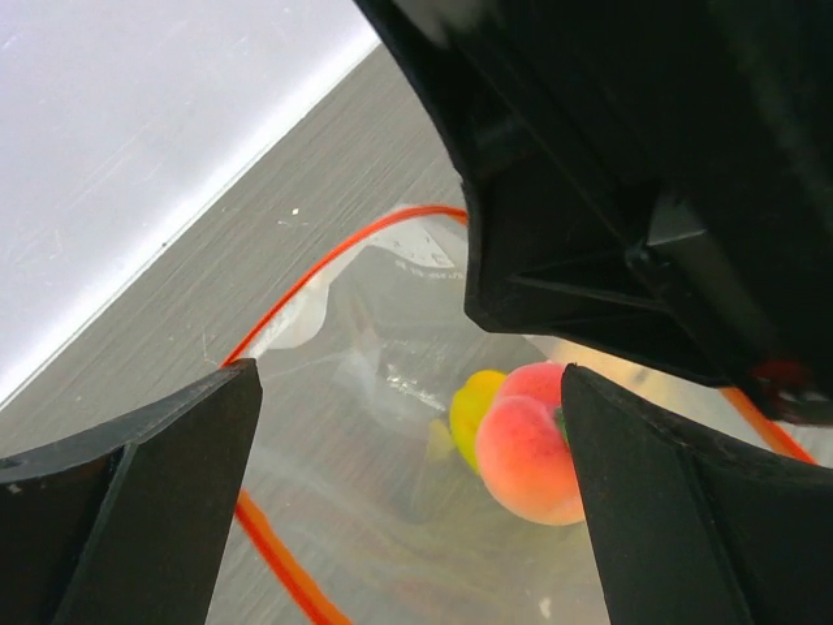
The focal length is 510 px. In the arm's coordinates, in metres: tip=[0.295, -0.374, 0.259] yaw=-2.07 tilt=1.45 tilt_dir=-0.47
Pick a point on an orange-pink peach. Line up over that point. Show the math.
Orange-pink peach: at (525, 461)
Spot straight below the gripper: (506, 519)
Error right in the picture ≈ 0.023 m
Error up in the picture ≈ 0.007 m
Picture right, in the arm's axes = (cos(yaw), sin(yaw)) = (cos(-2.07), sin(-2.07)) = (-0.479, -0.878)
Picture up, in the arm's axes = (-sin(yaw), cos(yaw)) = (0.878, -0.479)
Move = error right × picture right + error up × picture up = 0.023 × (-0.479, -0.878) + 0.007 × (0.878, -0.479) = (-0.005, -0.024) m
New position = tip + move = (0.295, -0.374) + (-0.005, -0.024) = (0.290, -0.398) m
Distance to move = √((-0.005)² + (-0.024)²) = 0.025 m
Lined up before moving (within 0.02 m)? 0.025 ≥ 0.02, so no
